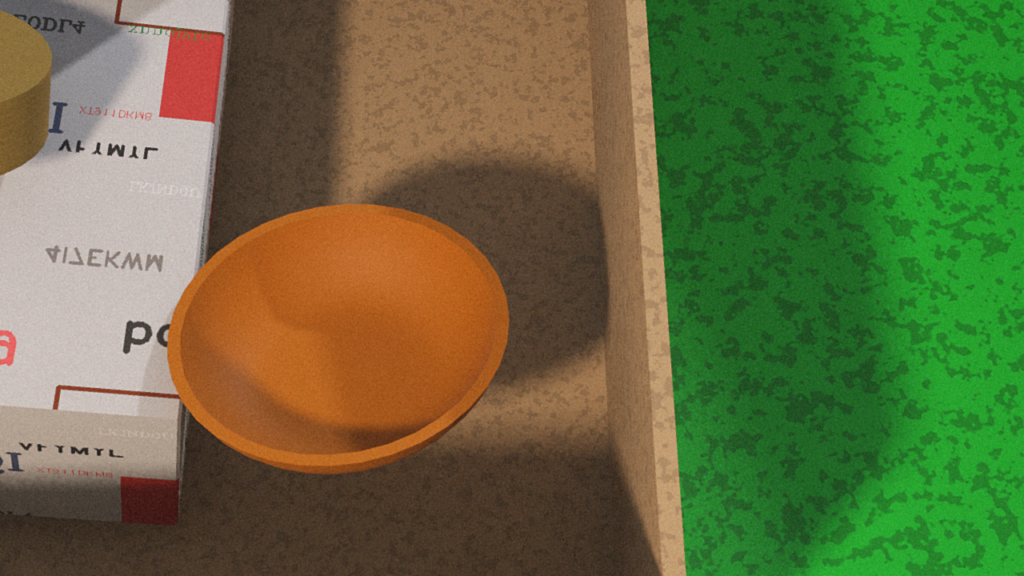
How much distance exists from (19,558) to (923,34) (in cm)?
31.3

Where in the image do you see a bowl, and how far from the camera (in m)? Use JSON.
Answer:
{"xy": [338, 338], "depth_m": 0.429}

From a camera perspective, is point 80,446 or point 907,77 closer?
point 80,446

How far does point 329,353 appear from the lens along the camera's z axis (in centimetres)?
42.6

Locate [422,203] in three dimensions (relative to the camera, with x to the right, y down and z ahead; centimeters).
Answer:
(-2.6, -2.5, 51.7)

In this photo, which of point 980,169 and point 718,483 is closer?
point 718,483

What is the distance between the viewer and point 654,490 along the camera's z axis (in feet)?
1.148

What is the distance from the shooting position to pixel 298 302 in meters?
0.435

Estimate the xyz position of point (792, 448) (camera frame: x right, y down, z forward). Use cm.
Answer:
(7.7, 4.4, 48.1)

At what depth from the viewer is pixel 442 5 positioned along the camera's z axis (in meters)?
0.555

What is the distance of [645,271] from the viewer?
1.211 ft

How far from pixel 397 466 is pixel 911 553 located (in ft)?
0.454

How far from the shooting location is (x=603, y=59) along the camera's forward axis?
484 mm

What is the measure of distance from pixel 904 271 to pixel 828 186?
0.035m

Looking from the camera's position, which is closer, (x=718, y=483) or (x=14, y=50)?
(x=14, y=50)

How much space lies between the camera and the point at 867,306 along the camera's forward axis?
50.4 cm

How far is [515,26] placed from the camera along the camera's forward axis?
0.551 m

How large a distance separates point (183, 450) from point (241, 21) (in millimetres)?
165
